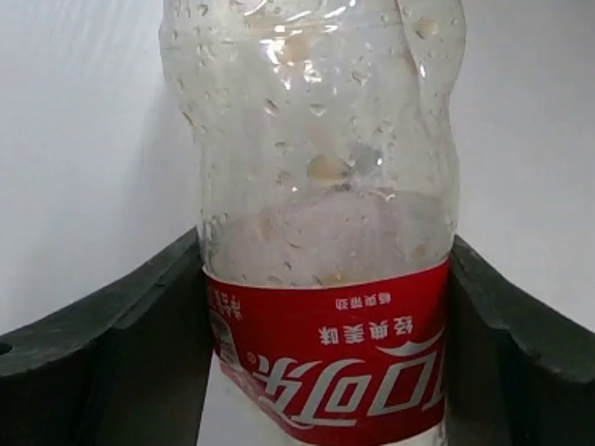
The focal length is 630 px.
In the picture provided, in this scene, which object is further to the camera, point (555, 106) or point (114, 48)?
point (555, 106)

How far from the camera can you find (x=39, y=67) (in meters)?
0.209

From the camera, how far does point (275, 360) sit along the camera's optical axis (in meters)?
0.117

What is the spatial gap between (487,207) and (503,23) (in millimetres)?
72

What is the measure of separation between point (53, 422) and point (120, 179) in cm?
15.6

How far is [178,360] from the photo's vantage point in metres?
0.117

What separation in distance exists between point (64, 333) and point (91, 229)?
13.7 cm

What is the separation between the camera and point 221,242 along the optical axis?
120 mm

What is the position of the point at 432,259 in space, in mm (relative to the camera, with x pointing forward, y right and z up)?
(116, 25, -7)

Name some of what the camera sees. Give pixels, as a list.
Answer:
- clear bottle [311, 83]

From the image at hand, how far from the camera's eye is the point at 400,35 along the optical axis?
0.363ft

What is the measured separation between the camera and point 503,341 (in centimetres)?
8.1

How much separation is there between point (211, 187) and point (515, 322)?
6.2cm

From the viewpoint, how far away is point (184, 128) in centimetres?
21.9

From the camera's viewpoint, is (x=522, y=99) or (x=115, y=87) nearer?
(x=115, y=87)

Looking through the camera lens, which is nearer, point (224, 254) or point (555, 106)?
point (224, 254)

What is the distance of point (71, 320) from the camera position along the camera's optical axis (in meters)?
0.093

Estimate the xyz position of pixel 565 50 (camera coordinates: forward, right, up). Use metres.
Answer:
(0.237, 0.107, 0.069)
